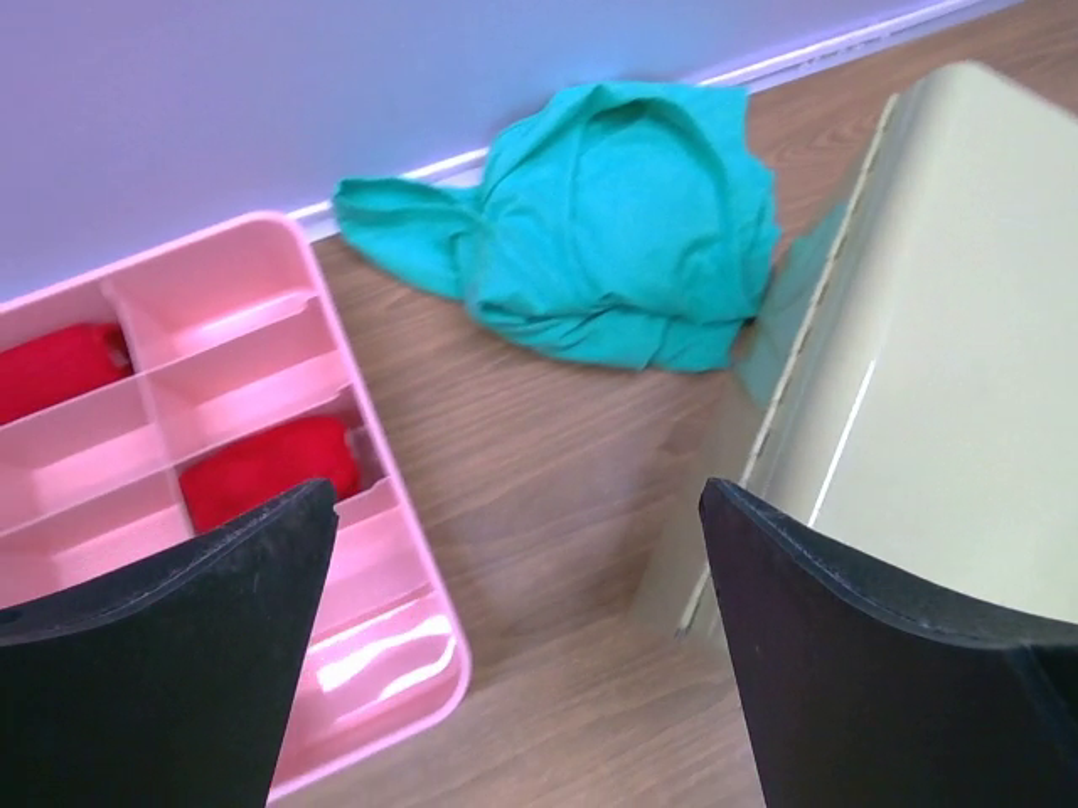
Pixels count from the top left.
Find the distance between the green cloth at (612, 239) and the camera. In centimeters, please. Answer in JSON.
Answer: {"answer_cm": 42.9}
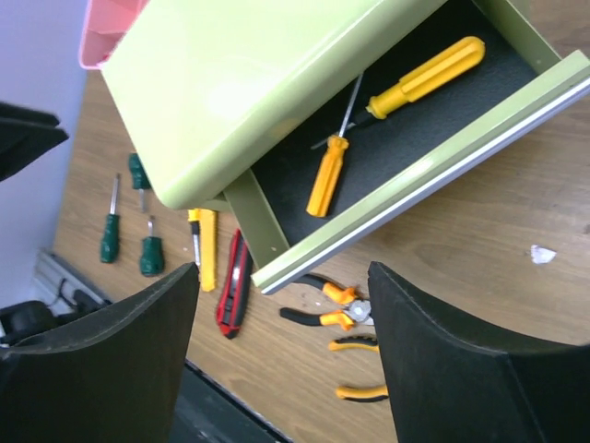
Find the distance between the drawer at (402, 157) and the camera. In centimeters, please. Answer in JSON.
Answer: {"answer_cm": 27.9}
